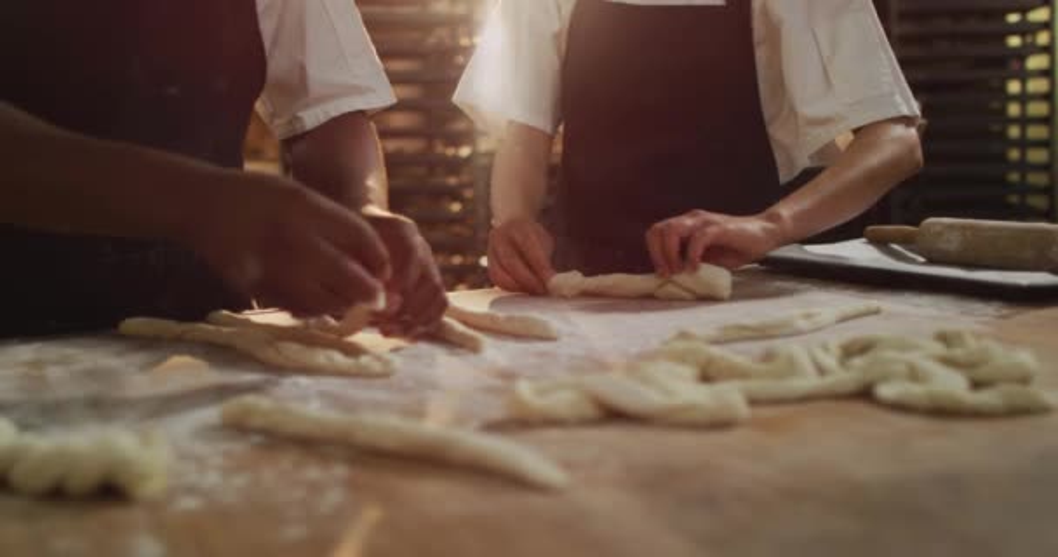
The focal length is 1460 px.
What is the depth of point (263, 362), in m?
1.38
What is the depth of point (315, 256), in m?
1.23
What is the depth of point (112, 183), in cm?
123.8
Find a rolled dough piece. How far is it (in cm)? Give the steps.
Pixel: (395, 437)
Edges: (225, 406), (566, 476)
Span in pixels = √((566 - 225)² + (476 - 406)²) = 348 px
True span ≈ 26.0 cm
Distance = focal length · true span / span in pixels = 1460 · 26.0 / 348 = 109.1 cm
